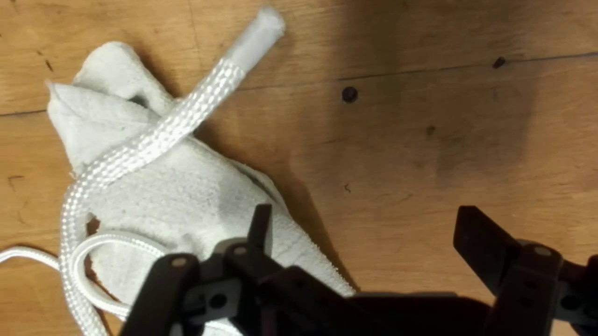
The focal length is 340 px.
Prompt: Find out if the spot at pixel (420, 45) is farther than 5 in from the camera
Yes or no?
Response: Yes.

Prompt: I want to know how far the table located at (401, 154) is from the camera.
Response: The table located at (401, 154) sits about 7.8 in away.

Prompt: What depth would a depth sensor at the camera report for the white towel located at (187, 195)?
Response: It's roughly 6.9 in from the lens.

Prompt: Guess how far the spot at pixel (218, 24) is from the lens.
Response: It's 7.2 in away.

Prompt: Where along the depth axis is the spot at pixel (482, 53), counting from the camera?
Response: The spot at pixel (482, 53) sits about 7.0 in away.

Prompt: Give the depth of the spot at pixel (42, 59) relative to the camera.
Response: The spot at pixel (42, 59) sits about 7.7 in away.

